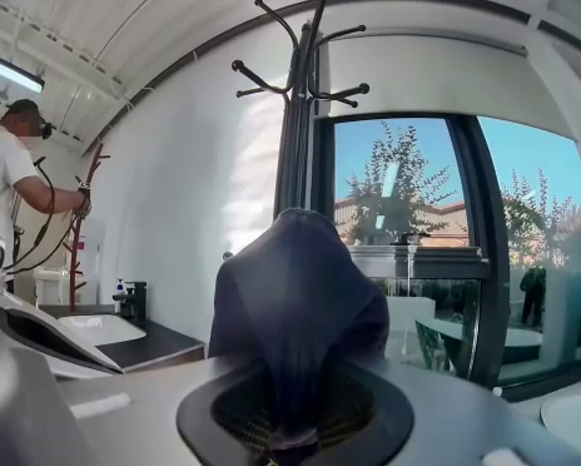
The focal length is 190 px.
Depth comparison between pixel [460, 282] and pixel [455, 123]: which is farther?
pixel [455, 123]
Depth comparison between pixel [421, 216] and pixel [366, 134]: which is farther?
pixel [366, 134]
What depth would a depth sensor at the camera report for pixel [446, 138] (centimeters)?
71.5
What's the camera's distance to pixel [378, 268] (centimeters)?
68.4
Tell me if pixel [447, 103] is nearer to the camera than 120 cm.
Yes.
